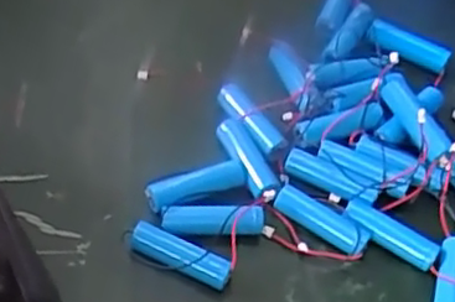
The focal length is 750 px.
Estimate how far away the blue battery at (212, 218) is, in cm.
36.1
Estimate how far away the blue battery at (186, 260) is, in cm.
35.2
